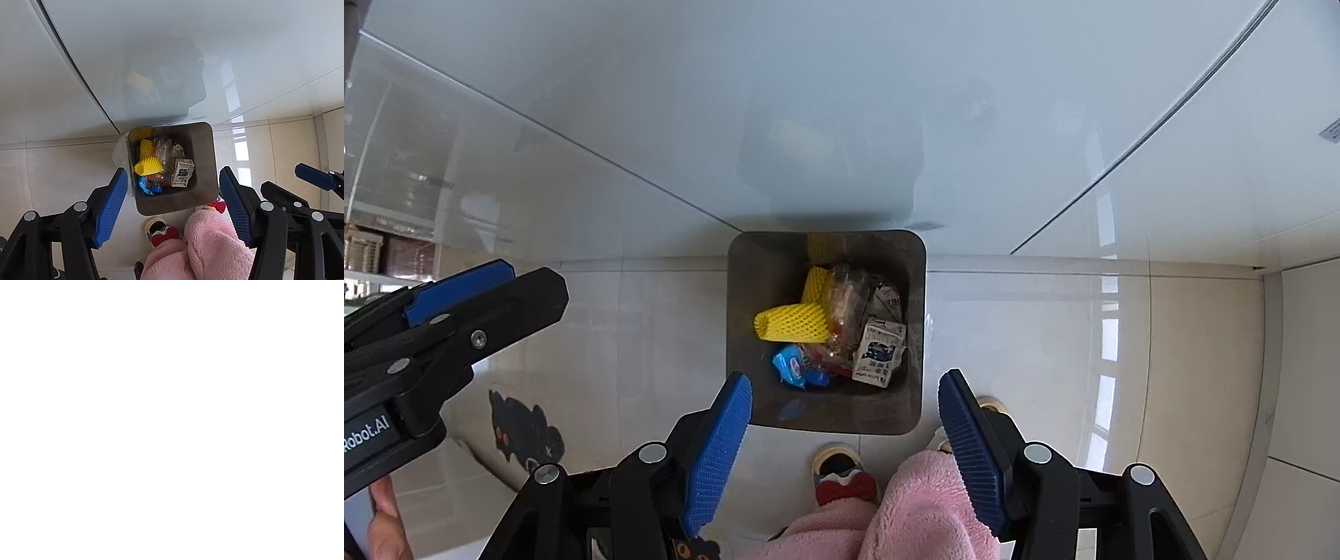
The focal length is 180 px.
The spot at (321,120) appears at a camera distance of 865 mm.
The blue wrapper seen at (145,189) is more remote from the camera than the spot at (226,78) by 254 mm.
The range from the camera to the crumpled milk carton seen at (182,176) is 527 mm.
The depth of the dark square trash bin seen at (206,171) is 462 mm.
